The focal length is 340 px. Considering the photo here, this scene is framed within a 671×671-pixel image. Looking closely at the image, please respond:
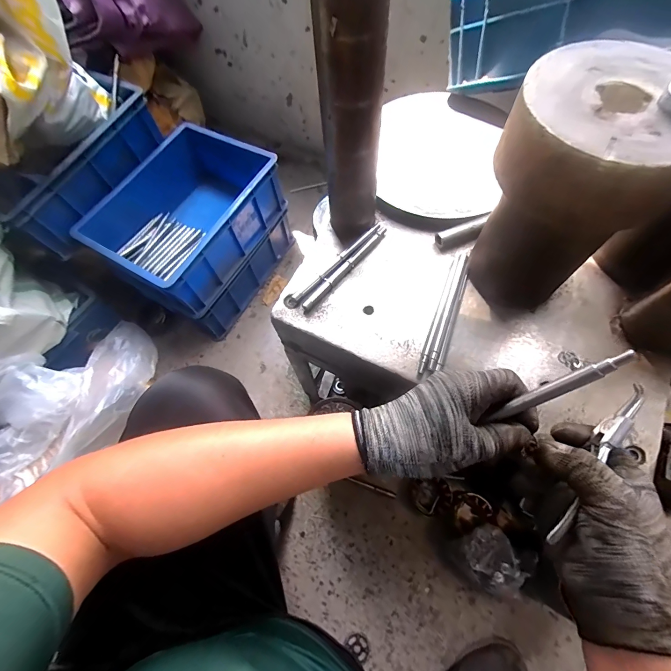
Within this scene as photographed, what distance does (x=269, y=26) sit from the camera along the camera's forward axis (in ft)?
2.897

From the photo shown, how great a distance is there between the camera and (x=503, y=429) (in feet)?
0.924

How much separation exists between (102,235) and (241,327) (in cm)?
38.0

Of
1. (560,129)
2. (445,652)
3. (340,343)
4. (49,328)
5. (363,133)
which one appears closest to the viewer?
(560,129)

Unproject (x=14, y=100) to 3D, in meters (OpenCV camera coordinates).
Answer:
(-0.503, -0.368, 0.540)

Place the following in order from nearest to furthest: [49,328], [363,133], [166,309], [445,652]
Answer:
1. [363,133]
2. [445,652]
3. [49,328]
4. [166,309]

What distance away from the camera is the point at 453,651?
65.1 cm

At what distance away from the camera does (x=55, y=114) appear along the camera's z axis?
65.9cm

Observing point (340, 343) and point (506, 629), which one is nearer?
point (340, 343)

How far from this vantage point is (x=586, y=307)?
1.409ft

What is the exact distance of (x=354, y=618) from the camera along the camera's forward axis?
2.209 ft

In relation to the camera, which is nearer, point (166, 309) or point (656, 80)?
point (656, 80)

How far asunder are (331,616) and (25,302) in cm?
90.0

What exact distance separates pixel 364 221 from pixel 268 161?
42.7 cm

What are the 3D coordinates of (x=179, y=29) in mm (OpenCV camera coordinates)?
(-417, -818, 922)

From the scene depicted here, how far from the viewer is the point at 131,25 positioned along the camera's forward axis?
0.746 m

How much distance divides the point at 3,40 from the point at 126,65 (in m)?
0.353

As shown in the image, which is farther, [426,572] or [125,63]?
[125,63]

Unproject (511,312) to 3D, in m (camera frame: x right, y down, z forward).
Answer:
(0.220, -0.029, 0.433)

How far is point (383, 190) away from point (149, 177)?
0.652 metres

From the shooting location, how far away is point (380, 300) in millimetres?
454

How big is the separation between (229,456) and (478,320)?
32.4 centimetres

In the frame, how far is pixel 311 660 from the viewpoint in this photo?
35.0cm
